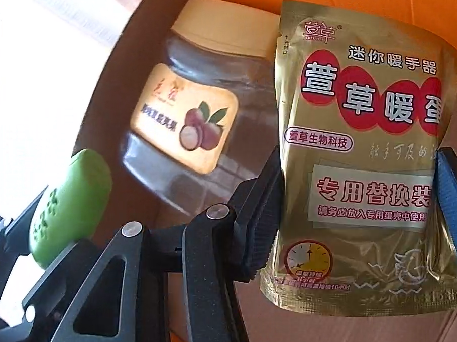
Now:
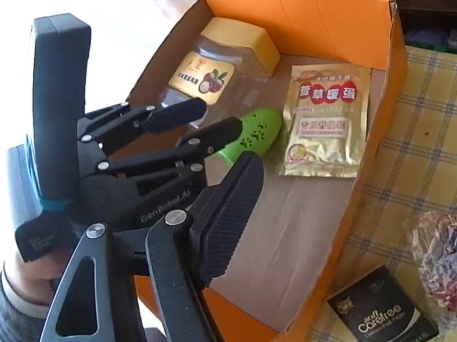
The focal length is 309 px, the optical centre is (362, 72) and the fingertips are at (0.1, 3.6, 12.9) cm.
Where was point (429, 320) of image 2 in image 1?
out of view
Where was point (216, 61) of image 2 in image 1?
[203, 86]
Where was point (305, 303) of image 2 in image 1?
out of view
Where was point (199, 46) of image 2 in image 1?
[170, 54]
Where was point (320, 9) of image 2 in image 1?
out of view
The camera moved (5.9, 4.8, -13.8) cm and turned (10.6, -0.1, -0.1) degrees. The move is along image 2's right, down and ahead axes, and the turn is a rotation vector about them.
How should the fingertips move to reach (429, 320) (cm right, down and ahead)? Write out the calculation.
In image 1: out of view, so can't triangulate
Estimated depth ≈ 16.5 cm
Right of the camera ≈ 4.8 cm
Down from the camera ≈ 17.8 cm
From the fingertips = (right, down, depth) - fingertips = (4.8, 17.8, 16.5) - (0.1, 3.6, 12.9) = (4.7, 14.2, 3.6) cm
Between the fingers? no
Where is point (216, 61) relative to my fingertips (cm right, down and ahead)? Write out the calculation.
In image 1: (203, 86)
Lens distortion: large, but it has little effect on this depth
With the camera's turn undone = (203, 86) rotated by (-10.6, 0.1, 0.1) degrees = (199, 144)
Shift in y = 144 - 61 = 83 px
Pixels from centre = 144 - 72 = 72 px
Depth = (focal length × move down - pixels from centre × move ahead) / shift = (309 × 4.8 - 72 × (-13.8)) / 83 = (1483.2 - (-993.6)) / 83 = 2476.8 / 83 = 29.8 cm
Right of the camera ≈ -15.3 cm
Down from the camera ≈ -1.1 cm
From the fingertips = (right, down, depth) - fingertips = (-15.3, -1.1, 29.8) - (0.1, 3.6, 12.9) = (-15.4, -4.7, 16.9) cm
Between the fingers? no
